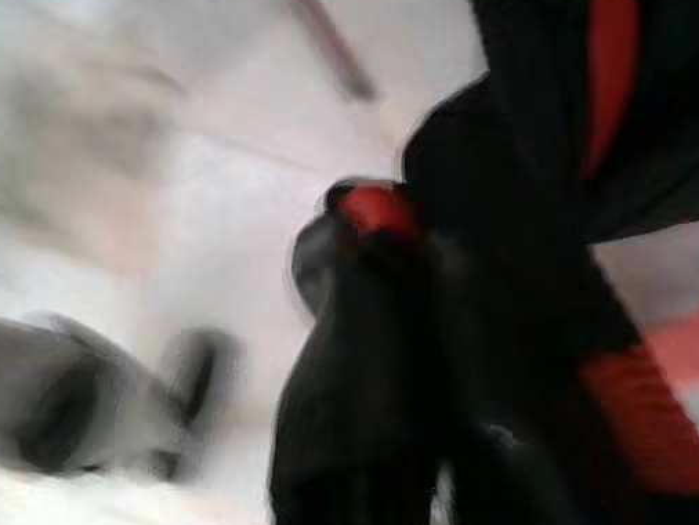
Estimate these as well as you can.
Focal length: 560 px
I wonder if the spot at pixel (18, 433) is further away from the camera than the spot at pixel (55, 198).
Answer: nope
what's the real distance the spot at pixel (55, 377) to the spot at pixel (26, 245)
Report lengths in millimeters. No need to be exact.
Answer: 597
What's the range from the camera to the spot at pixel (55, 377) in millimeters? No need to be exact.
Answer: 331
